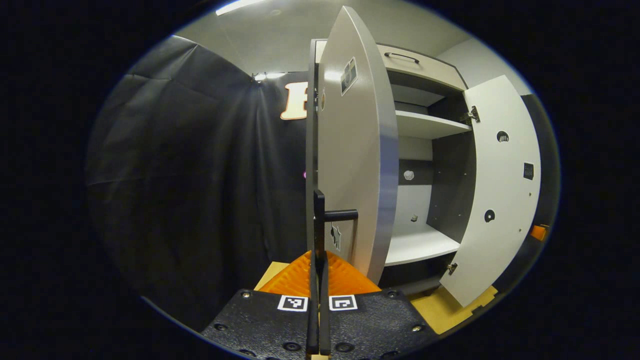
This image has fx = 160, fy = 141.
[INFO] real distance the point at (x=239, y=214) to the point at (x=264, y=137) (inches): 19
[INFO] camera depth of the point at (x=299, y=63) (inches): 30
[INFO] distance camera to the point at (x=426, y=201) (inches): 23
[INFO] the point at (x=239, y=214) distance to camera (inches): 28
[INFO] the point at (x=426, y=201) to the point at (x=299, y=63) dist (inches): 46
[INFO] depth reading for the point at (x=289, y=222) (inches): 36
